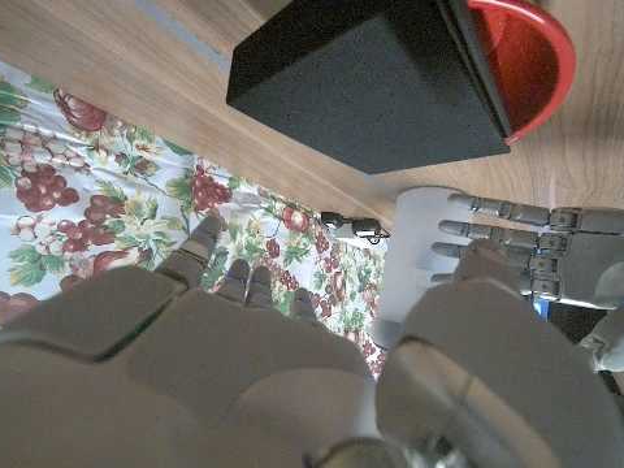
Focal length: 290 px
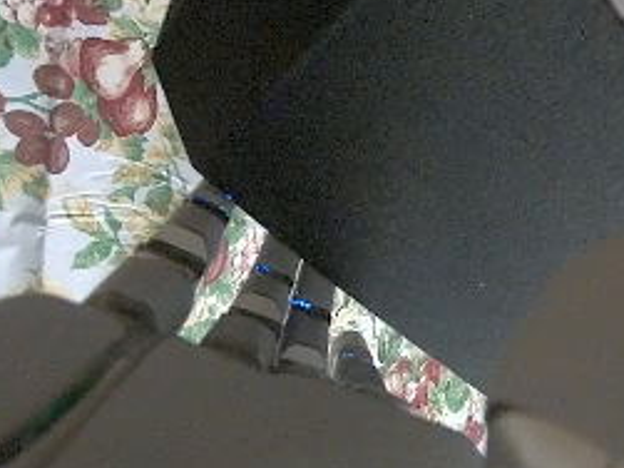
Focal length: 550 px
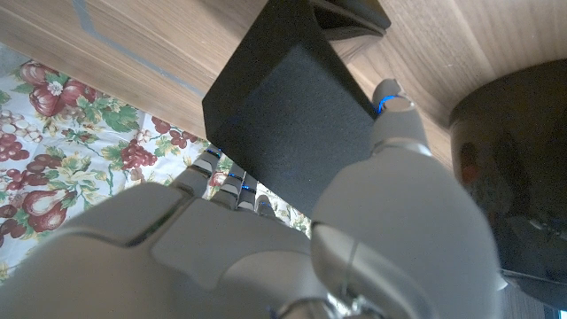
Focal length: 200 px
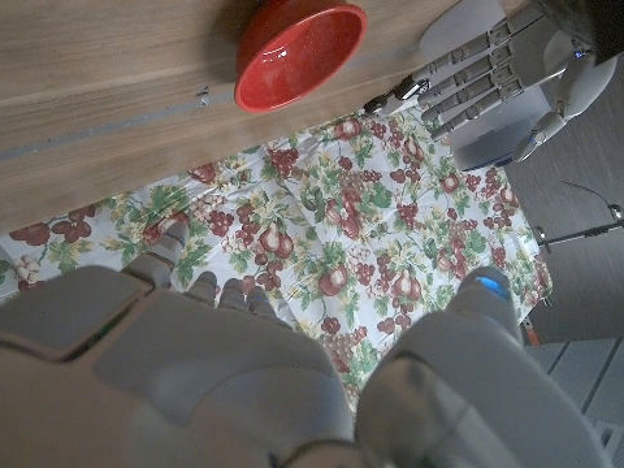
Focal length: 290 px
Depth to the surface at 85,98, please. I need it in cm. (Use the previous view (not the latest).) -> 52.5
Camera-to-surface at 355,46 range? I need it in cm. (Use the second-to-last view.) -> 24.9
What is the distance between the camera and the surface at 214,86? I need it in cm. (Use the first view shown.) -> 34.2
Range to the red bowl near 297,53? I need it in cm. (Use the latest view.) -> 37.8
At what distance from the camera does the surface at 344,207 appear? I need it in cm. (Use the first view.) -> 71.2
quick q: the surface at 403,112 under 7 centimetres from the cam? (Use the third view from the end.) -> no
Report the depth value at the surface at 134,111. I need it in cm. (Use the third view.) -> 57.9
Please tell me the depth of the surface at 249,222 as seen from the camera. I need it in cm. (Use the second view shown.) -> 68.0
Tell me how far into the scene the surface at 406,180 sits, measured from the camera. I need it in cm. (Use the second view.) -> 12.6
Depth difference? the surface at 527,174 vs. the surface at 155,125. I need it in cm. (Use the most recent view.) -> 126.1
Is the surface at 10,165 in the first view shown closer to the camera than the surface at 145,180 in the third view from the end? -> yes
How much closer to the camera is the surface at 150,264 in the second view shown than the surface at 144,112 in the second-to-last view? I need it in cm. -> 46.4
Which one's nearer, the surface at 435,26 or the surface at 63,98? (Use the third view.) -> surface at 435,26
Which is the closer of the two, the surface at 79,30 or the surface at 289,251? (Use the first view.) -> surface at 79,30
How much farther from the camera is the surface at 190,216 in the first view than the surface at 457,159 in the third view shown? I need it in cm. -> 26.7
